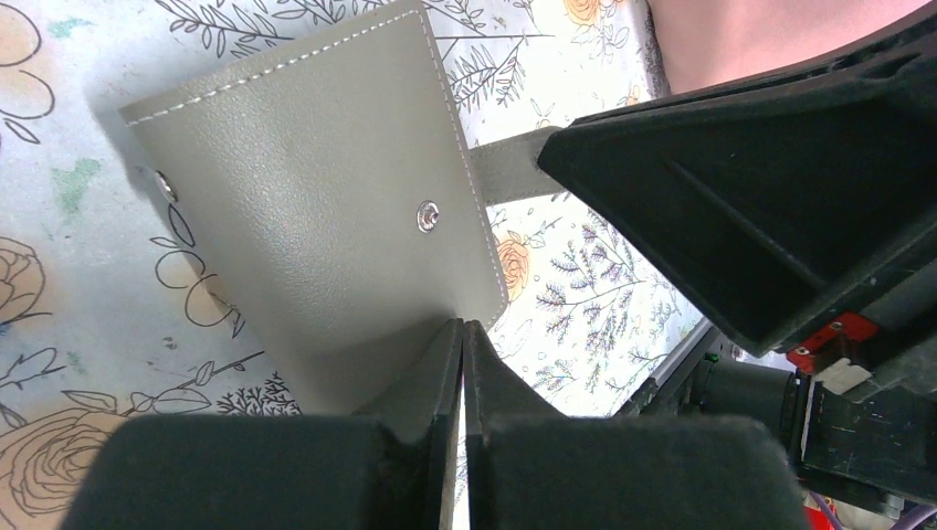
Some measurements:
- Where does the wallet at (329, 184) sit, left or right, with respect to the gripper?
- It's left for the wallet at (329, 184).
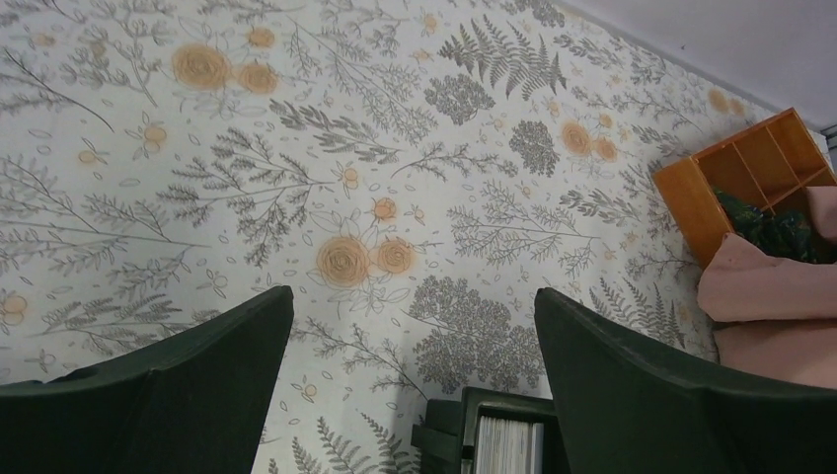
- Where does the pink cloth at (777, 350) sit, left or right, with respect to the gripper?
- It's right for the pink cloth at (777, 350).
